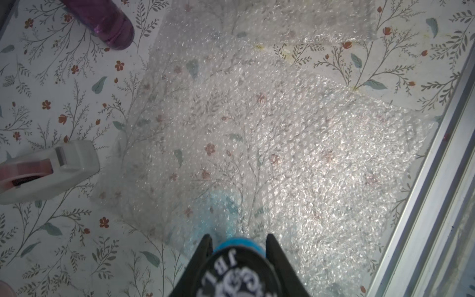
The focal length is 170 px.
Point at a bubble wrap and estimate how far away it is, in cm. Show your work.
Pixel: (251, 151)
Edges: (131, 107), (385, 222)
Apparent size = √((385 - 131)² + (222 - 107)²) = 279 px
Actual size ≈ 40.1 cm
Depth = focal length · actual size / apparent size = 170 · 40.1 / 279 = 24.4 cm
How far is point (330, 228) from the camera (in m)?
0.227
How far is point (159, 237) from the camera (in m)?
0.249
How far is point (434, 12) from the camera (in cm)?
23.3
